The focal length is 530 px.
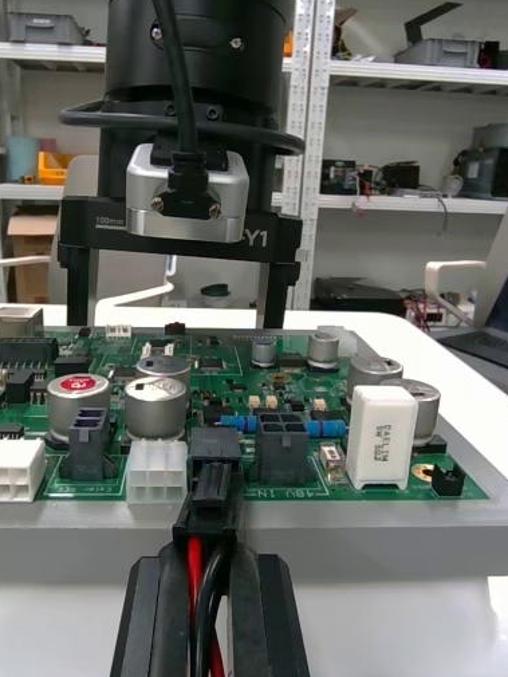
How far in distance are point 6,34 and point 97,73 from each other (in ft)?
1.362

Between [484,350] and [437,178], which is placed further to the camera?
[437,178]

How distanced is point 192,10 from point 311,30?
232.0cm

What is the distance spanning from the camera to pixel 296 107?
7.498 feet

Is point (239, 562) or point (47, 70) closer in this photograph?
point (239, 562)

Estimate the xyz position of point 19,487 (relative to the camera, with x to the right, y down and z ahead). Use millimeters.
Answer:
(-58, 37, 127)

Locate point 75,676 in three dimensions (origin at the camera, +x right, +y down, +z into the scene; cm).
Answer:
(-4.6, 8.8, 13.3)

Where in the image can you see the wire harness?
(204, 591)

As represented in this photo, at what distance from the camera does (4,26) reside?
87.66 inches

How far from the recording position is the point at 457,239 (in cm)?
280.4

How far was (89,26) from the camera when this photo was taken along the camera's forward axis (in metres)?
2.394

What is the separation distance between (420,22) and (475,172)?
28.94 inches

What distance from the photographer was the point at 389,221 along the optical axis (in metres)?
2.736

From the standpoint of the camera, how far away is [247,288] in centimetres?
281.8

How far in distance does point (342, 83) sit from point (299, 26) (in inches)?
18.23

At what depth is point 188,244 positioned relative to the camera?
237 millimetres

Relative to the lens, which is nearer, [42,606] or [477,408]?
[42,606]

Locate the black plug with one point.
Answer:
(211, 499)

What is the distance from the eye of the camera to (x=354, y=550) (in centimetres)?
12.3

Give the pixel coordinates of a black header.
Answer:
(215,445)
